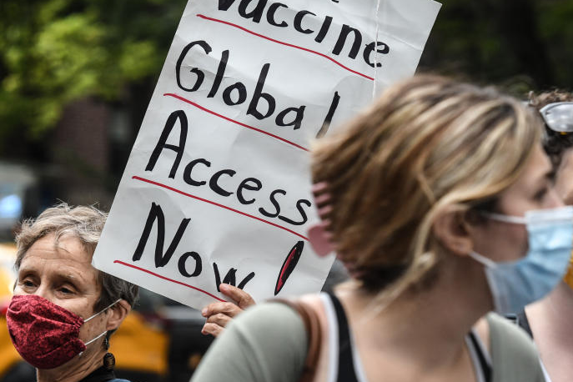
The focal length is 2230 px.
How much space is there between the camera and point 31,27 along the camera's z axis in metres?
28.3

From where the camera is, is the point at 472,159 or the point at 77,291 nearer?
the point at 472,159

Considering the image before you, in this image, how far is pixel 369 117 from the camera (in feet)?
12.6

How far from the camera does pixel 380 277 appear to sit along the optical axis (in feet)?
12.8

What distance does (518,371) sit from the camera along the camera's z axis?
13.5 feet

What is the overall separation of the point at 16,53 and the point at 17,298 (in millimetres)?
23928

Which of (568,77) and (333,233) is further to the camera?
(568,77)

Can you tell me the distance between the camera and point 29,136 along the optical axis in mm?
40845

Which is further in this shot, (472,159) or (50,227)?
(50,227)

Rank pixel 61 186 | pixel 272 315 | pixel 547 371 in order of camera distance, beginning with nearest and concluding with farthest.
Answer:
pixel 272 315 < pixel 547 371 < pixel 61 186

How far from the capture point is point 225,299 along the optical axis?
6223 mm

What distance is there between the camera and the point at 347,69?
641 cm

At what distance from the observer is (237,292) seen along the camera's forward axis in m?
6.15

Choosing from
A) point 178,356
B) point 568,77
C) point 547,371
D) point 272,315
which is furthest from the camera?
point 568,77

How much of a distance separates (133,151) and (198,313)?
47.9 feet

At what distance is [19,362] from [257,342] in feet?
52.4

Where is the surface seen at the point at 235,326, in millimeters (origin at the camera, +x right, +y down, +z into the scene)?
(-84, 224, 3680)

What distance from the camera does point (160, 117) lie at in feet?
20.6

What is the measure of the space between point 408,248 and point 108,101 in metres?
36.8

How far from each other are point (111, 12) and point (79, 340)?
18691mm

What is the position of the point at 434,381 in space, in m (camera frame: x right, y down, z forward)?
(0.26, 0.33, 3.87)

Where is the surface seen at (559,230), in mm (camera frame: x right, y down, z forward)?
(487, 71, 3976)

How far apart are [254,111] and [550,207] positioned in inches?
99.1
